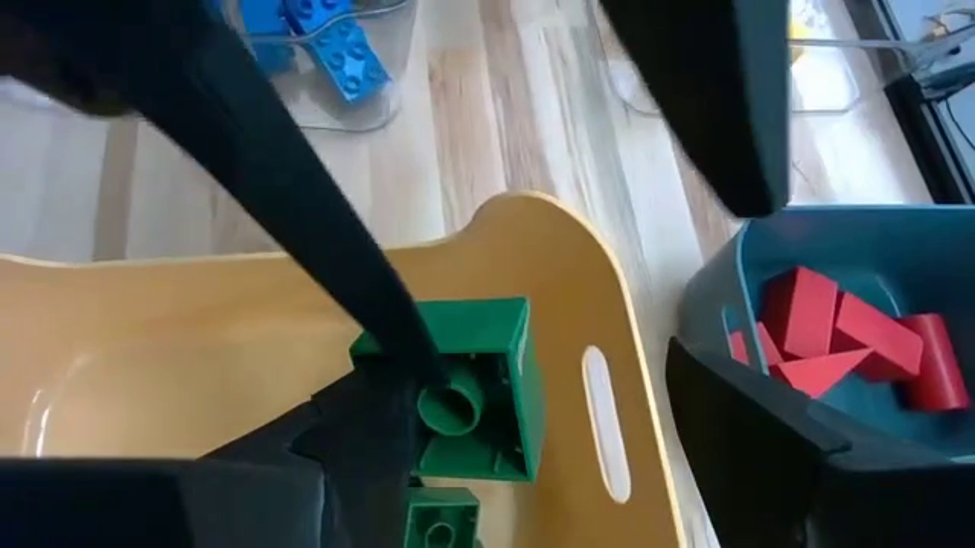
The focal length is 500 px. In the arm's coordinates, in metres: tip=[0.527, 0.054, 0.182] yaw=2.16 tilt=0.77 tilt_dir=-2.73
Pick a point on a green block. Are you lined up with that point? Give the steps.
Green block: at (463, 385)
Spot straight below the gripper: (542, 363)
Offset right in the image ≈ -0.019 m
Offset up in the image ≈ -0.008 m
Image right, in the arm's axes = (cos(yaw), sin(yaw)) = (cos(2.16), sin(2.16)) = (-0.556, 0.831)
Image up, in the arm's axes = (-sin(yaw), cos(yaw)) = (-0.831, -0.556)
Move = offset right × image right + offset up × image up = -0.019 × (-0.556, 0.831) + (-0.008) × (-0.831, -0.556) = (0.017, -0.011) m
Goal = tip + move = (0.527, 0.054) + (0.017, -0.011) = (0.544, 0.043) m
Distance to move = √(0.017² + (-0.011)²) = 0.02025 m
Lined up (within 0.02 m)? 0.02025 ≥ 0.02, so no
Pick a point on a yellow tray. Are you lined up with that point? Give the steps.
Yellow tray: at (182, 350)
Spot straight below the gripper: (542, 363)
Offset right in the image ≈ -0.147 m
Offset up in the image ≈ 0.039 m
Image right, in the arm's axes = (cos(yaw), sin(yaw)) = (cos(2.16), sin(2.16)) = (-0.556, 0.831)
Image up, in the arm's axes = (-sin(yaw), cos(yaw)) = (-0.831, -0.556)
Move = offset right × image right + offset up × image up = -0.147 × (-0.556, 0.831) + 0.039 × (-0.831, -0.556) = (0.049, -0.144) m
Goal = tip + move = (0.527, 0.054) + (0.049, -0.144) = (0.576, -0.090) m
Distance to move = √(0.049² + (-0.144)²) = 0.152 m
Lined up (within 0.02 m)? 0.152 ≥ 0.02, so no
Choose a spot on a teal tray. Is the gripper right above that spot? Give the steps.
Teal tray: at (716, 305)
Spot straight below the gripper: (542, 363)
Offset right in the image ≈ 0.134 m
Offset up in the image ≈ 0.067 m
Image right, in the arm's axes = (cos(yaw), sin(yaw)) = (cos(2.16), sin(2.16)) = (-0.556, 0.831)
Image up, in the arm's axes = (-sin(yaw), cos(yaw)) = (-0.831, -0.556)
Move = offset right × image right + offset up × image up = 0.134 × (-0.556, 0.831) + 0.067 × (-0.831, -0.556) = (-0.130, 0.074) m
Goal = tip + move = (0.527, 0.054) + (-0.130, 0.074) = (0.397, 0.128) m
Distance to move = √((-0.130)² + 0.074²) = 0.150 m
Lined up (within 0.02 m)? 0.150 ≥ 0.02, so no
